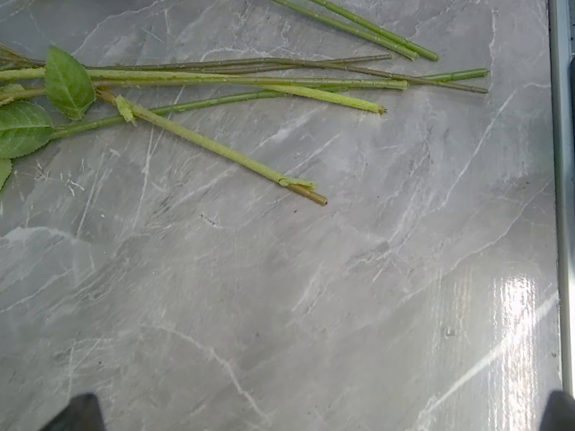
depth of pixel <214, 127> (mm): 355
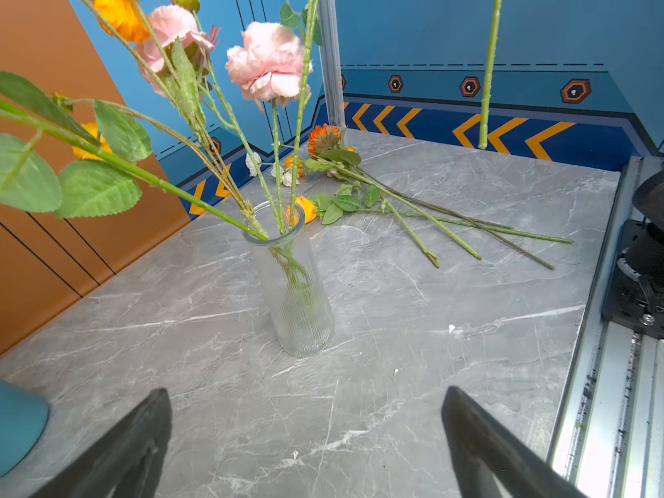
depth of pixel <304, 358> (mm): 392
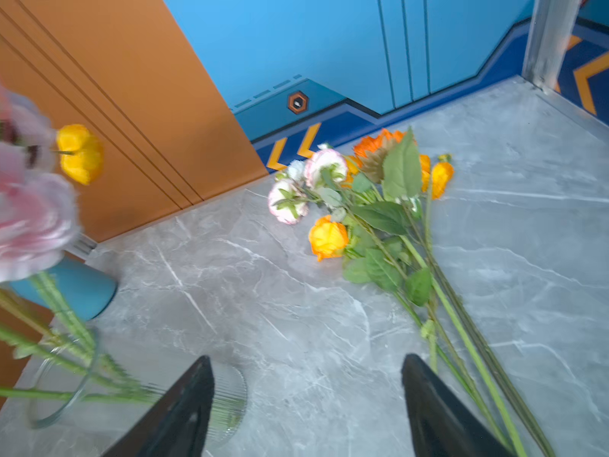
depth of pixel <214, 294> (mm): 467
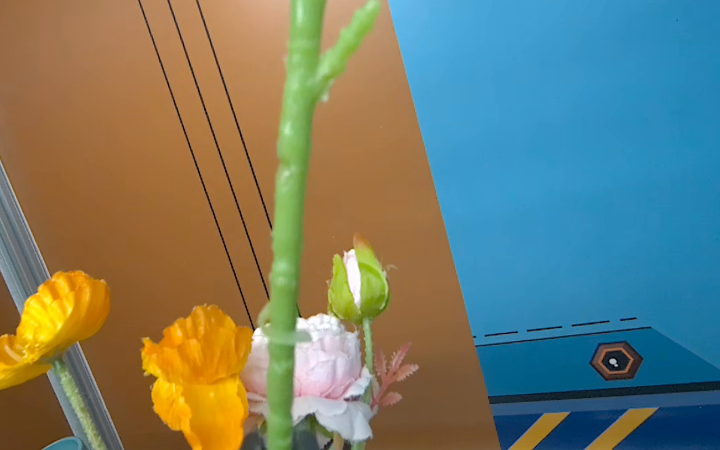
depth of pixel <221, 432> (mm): 136
